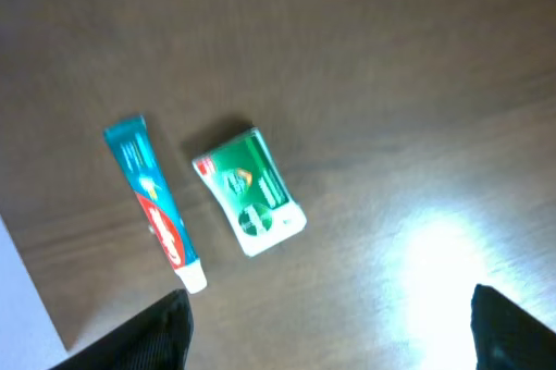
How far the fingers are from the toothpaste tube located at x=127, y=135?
23.8 centimeters, roughly.
